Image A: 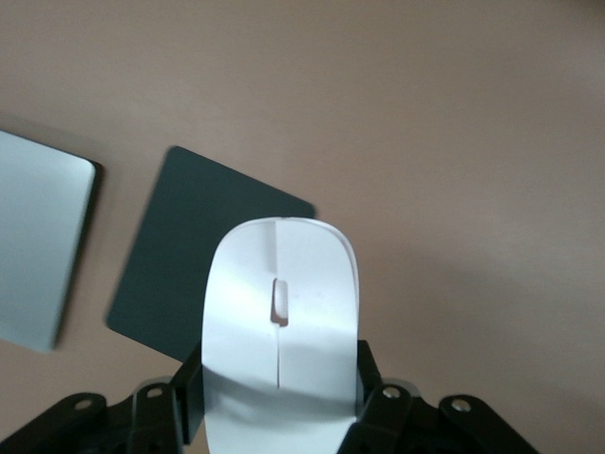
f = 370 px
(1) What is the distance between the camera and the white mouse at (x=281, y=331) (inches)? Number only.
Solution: 5.3
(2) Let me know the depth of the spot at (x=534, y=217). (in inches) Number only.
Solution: 13.9
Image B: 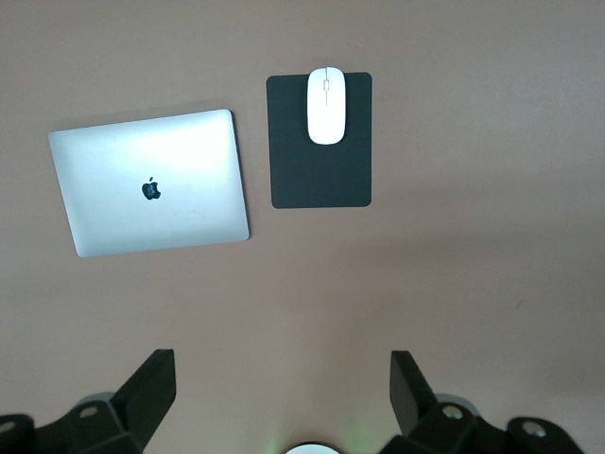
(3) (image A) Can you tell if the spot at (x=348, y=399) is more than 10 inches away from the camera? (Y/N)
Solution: N
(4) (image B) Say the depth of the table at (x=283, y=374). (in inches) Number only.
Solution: 26.7
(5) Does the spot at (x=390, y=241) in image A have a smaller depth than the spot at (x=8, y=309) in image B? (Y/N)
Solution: Y
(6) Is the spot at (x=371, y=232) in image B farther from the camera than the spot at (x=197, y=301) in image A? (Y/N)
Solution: Y
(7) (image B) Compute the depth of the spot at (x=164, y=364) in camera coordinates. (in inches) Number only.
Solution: 5.5
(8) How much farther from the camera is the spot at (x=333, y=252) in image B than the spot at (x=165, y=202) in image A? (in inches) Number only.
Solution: 10.0
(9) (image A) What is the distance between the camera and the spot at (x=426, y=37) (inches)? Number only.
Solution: 13.5
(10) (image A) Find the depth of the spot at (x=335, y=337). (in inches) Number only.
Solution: 5.3
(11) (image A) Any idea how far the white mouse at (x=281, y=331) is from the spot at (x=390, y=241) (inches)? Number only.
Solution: 9.8
